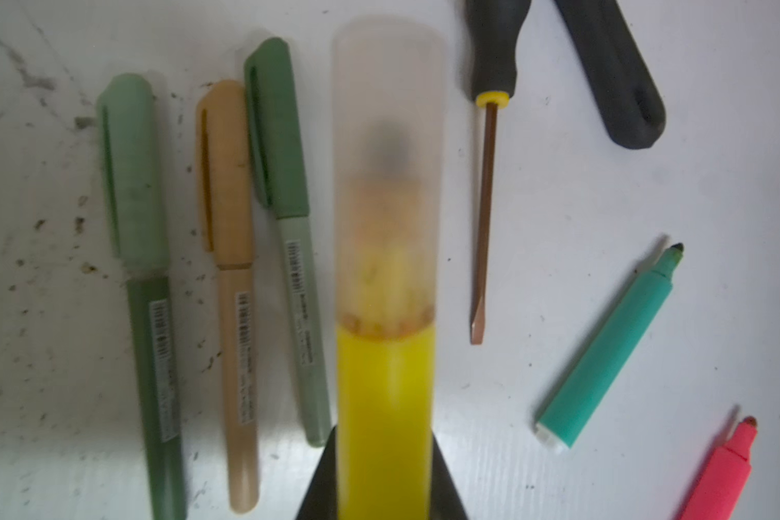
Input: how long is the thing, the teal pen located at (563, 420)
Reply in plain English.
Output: The estimated length of the teal pen located at (563, 420) is 12 cm.
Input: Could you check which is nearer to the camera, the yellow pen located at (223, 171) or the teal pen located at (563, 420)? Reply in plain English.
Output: Of the two, the yellow pen located at (223, 171) and the teal pen located at (563, 420), the one nearest the camera is the yellow pen.
